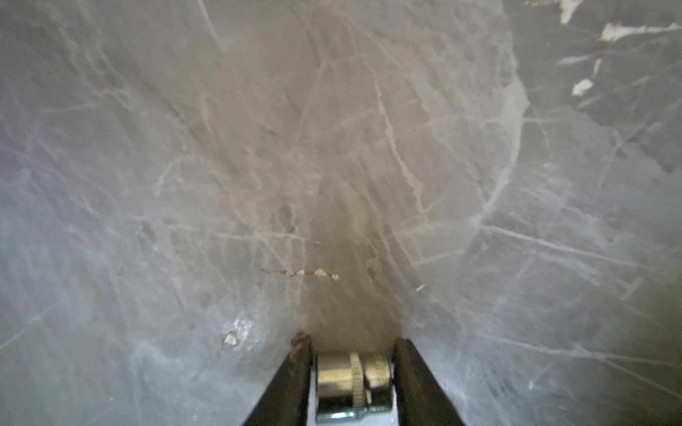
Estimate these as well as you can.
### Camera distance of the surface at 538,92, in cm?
8.9 centimeters

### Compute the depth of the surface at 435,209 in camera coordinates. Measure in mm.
93 millimeters

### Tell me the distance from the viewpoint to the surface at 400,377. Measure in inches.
3.3 inches

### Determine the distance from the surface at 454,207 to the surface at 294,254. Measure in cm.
6.2 centimeters

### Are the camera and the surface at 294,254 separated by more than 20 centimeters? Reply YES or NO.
NO

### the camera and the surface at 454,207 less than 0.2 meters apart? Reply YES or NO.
YES

